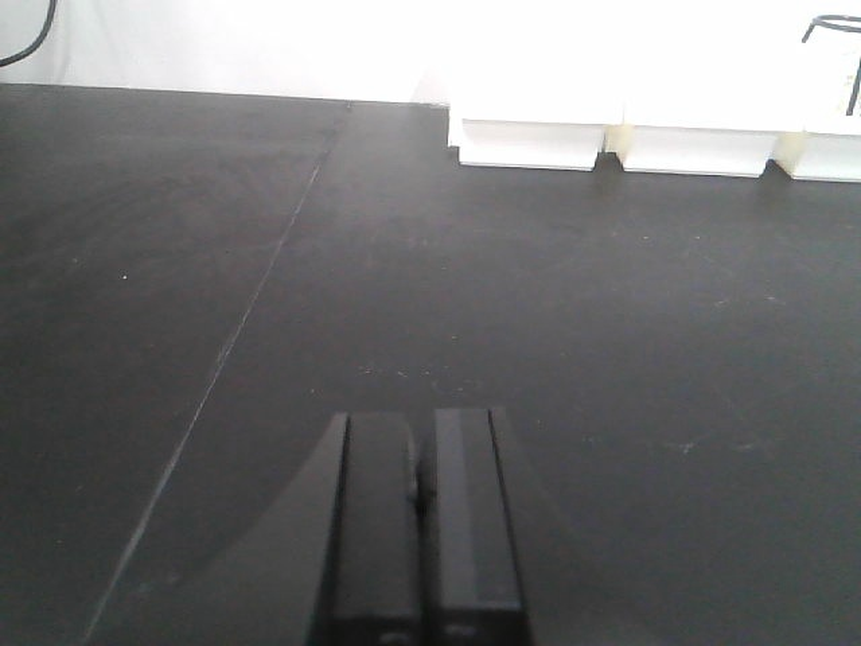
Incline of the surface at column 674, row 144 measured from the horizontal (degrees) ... 78 degrees
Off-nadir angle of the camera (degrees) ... 55 degrees
